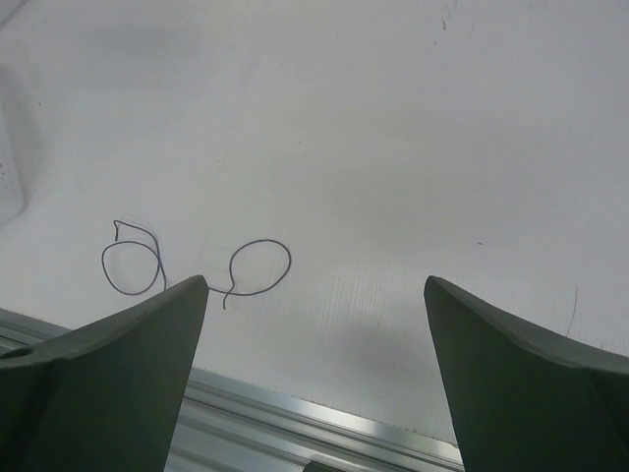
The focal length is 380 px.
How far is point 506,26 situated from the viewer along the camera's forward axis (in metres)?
0.40

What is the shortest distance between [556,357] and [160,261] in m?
0.42

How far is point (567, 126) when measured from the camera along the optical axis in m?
0.36

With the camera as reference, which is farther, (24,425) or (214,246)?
(214,246)

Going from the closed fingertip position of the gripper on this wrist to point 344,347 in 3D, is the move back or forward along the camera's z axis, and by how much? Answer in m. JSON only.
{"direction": "forward", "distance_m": 0.221}

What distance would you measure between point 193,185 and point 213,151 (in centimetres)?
4.6

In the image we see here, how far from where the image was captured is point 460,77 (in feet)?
1.30

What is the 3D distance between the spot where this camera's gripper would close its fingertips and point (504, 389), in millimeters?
79

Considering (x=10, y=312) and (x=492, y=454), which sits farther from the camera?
(x=10, y=312)

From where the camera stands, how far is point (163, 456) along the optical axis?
0.362 feet

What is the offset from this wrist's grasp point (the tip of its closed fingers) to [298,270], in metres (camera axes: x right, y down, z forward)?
(-0.017, 0.013, 0.246)

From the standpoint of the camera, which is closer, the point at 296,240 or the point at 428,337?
the point at 428,337

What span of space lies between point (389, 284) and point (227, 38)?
35.9cm

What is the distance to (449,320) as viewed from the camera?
0.12 meters

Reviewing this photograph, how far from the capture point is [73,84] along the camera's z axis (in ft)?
1.69

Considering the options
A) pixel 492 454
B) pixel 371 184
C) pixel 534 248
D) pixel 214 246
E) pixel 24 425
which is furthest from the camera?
pixel 214 246

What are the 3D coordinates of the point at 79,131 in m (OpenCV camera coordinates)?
(-0.309, -0.144, 0.497)

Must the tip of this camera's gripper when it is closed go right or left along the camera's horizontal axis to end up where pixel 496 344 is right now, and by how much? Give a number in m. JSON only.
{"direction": "right", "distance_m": 0.044}

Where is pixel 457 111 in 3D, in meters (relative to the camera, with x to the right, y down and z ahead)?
(0.145, -0.133, 0.391)

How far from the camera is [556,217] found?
351 millimetres

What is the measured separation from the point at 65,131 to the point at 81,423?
1.794ft

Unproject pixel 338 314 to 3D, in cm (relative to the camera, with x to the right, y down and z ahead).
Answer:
(2.3, 7.2, 37.8)

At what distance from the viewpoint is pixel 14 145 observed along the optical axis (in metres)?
0.52

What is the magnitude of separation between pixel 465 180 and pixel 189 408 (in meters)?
0.36

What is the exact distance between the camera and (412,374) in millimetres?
353

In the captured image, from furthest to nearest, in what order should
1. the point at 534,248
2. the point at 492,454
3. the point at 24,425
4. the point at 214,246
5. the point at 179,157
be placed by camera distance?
the point at 179,157 > the point at 214,246 > the point at 534,248 > the point at 492,454 > the point at 24,425

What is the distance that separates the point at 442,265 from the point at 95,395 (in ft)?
1.09
